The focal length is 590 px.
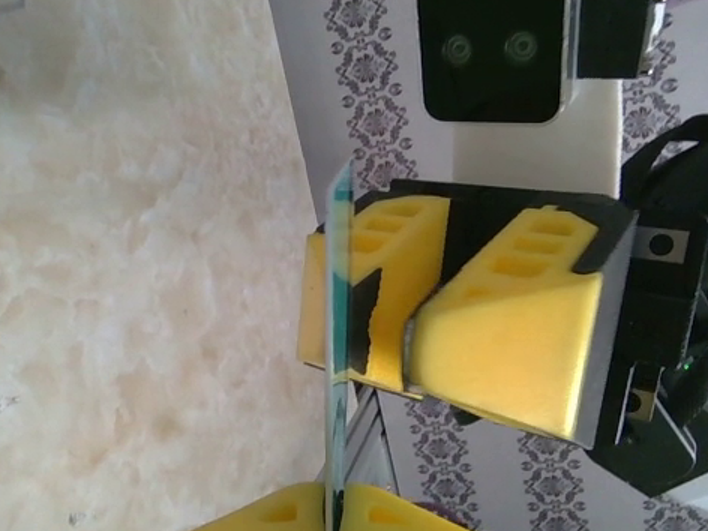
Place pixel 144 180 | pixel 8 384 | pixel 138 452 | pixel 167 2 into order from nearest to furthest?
pixel 8 384, pixel 138 452, pixel 144 180, pixel 167 2

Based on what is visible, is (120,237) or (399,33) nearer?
(120,237)

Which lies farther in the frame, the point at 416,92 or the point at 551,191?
the point at 416,92

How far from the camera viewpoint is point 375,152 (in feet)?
2.257

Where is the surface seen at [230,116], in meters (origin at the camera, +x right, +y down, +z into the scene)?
(-0.104, -0.125, 0.499)

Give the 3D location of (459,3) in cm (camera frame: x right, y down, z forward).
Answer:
(2.9, -7.2, 16.8)

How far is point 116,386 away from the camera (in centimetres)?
32.0

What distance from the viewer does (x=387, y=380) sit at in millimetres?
137

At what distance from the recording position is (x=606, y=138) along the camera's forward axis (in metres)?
0.169

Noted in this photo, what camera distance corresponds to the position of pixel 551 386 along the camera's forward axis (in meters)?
0.112

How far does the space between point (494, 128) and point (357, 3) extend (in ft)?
1.768

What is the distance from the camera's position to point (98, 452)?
299 mm

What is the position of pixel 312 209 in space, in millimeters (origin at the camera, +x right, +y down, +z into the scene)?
(-46, -61, 651)

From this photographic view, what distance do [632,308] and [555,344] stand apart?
6.8cm

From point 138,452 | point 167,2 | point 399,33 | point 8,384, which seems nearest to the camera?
point 8,384

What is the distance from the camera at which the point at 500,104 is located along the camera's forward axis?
17.5 centimetres

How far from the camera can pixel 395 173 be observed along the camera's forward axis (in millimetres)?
688

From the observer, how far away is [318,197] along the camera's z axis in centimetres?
69.1

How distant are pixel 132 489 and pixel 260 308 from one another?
208mm

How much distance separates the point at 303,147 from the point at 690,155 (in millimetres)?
524

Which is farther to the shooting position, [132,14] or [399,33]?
[399,33]

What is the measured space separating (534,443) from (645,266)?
0.606m
